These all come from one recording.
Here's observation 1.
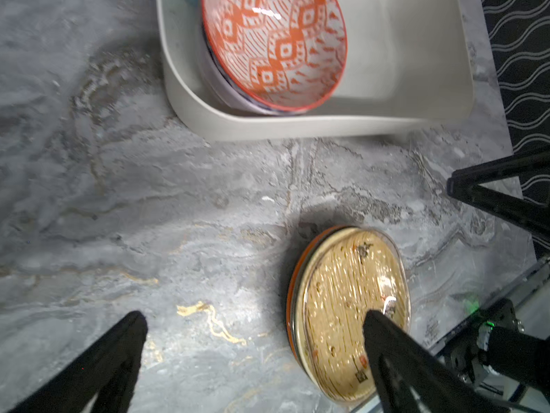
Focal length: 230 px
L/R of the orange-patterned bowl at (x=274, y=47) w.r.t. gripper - Right
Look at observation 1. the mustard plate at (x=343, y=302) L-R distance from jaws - 0.093 m right
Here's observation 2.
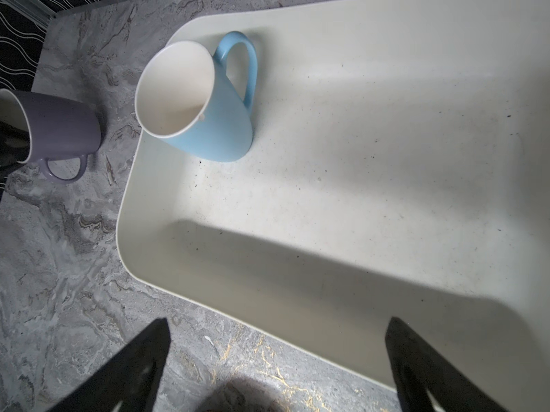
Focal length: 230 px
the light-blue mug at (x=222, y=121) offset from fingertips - 0.047 m left, 0.053 m up, 0.154 m forward
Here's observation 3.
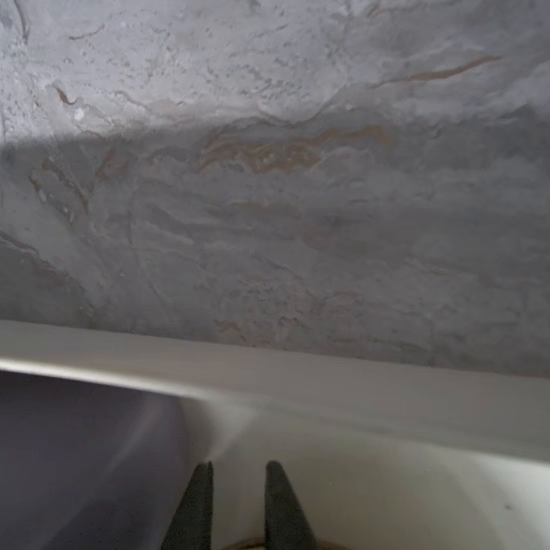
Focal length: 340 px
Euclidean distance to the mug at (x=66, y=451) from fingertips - 0.045 m
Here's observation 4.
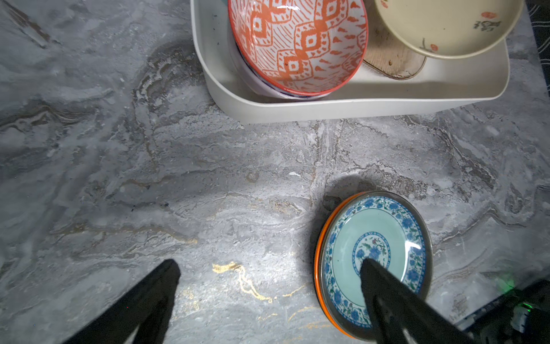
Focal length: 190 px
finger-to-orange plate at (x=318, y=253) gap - 0.125 m
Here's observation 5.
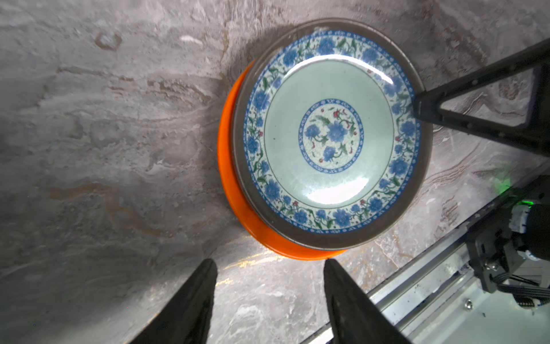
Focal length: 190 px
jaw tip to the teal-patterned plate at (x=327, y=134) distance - 0.102 m
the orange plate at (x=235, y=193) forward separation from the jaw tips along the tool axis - 0.040 m
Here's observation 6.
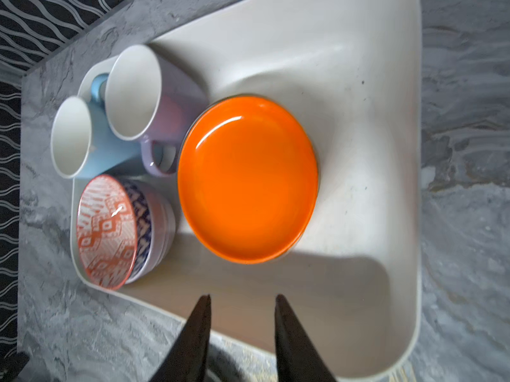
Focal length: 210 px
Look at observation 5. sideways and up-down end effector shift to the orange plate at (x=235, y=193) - 0.022 m left, 0.015 m up
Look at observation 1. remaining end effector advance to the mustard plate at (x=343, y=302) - 0.107 m
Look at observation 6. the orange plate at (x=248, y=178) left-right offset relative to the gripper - 0.009 m right
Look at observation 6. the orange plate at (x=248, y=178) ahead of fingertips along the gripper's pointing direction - 0.136 m
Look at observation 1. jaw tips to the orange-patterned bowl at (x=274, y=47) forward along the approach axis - 0.189 m
